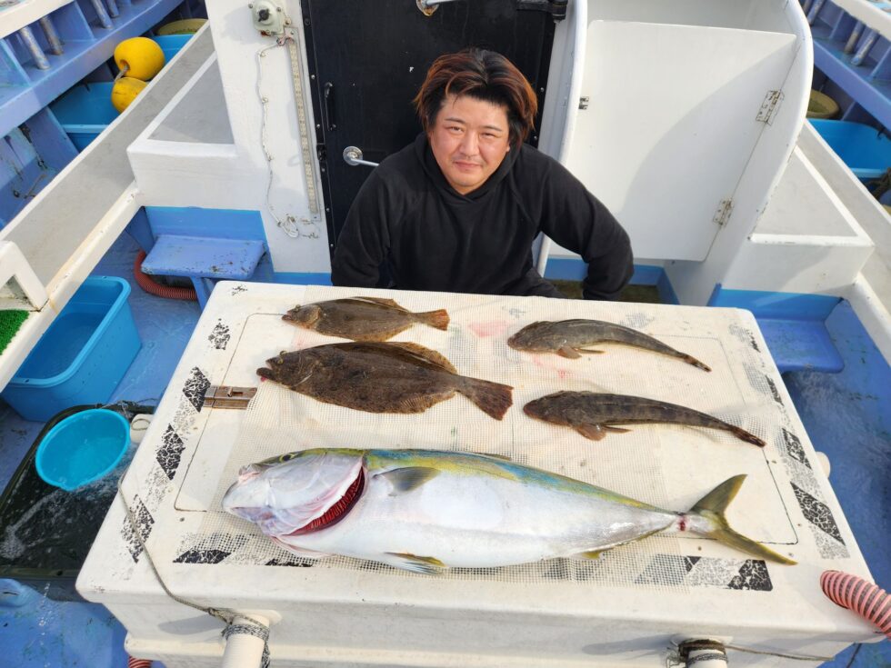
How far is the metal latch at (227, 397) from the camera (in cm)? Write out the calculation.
Edge pixels: (204, 396), (252, 398)
Actual span ≈ 9.3 cm
Apparent span = sqrt((252 - 204)^2 + (398 - 396)^2) = 48 px
Focal length ≈ 590 px
Distance = focal length * actual span / apparent span = 590 * 9.3 / 48 = 114.3 cm
